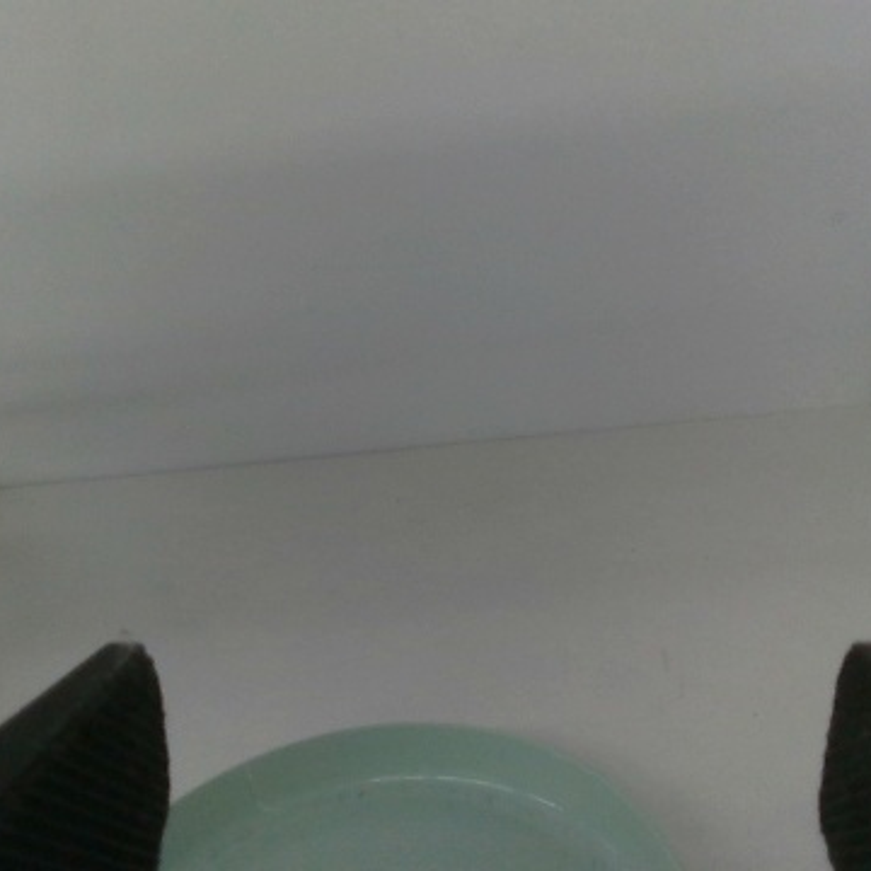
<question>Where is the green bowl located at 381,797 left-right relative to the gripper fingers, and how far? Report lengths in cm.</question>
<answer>2.5 cm to the left, approximately.</answer>
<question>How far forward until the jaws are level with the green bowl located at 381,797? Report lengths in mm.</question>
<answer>216 mm or so.</answer>
